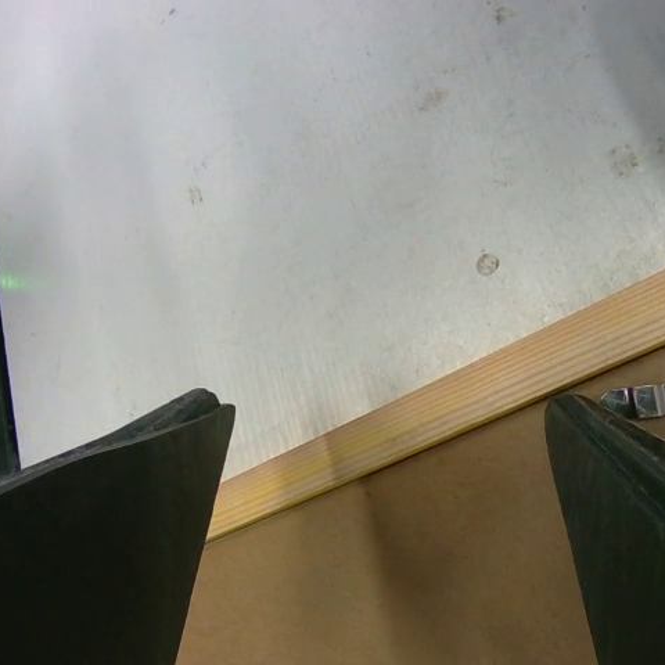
**How far do I shift left or right to line up with the small metal clip near 640,402 in centimetres?**
Right 6.4 centimeters.

